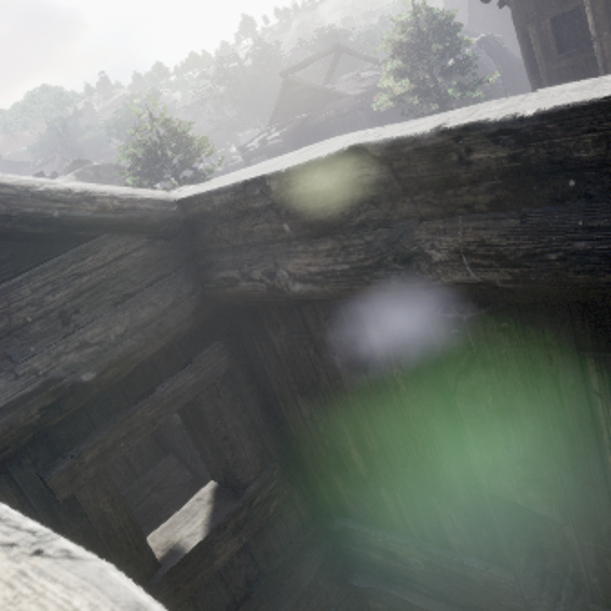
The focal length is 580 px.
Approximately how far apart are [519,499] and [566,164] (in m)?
1.92

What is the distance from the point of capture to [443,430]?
11.2 ft

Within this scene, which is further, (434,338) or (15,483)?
(15,483)

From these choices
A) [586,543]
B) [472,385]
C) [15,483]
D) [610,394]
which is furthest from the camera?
[15,483]

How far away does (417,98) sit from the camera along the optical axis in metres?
23.3

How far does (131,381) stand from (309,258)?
59.2 inches

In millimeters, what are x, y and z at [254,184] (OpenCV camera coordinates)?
(-260, -657, 3066)

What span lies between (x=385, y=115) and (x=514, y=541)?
102 feet

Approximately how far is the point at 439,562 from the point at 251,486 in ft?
4.76

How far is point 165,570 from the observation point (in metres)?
4.11

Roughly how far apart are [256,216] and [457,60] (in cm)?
2150

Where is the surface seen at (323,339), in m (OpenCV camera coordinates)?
(0.13, 0.20, 3.63)

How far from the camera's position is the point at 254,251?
11.2 ft

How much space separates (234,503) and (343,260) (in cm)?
240

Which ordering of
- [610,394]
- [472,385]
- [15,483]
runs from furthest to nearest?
1. [15,483]
2. [472,385]
3. [610,394]

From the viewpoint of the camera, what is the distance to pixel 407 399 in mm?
3455

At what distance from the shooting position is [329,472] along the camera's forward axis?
15.2 ft

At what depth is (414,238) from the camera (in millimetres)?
2535

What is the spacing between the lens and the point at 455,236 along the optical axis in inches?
93.6

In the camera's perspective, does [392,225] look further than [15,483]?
No

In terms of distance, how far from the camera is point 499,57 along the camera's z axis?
27.9m

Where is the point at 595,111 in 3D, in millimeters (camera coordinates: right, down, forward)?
(960, -641, 1778)
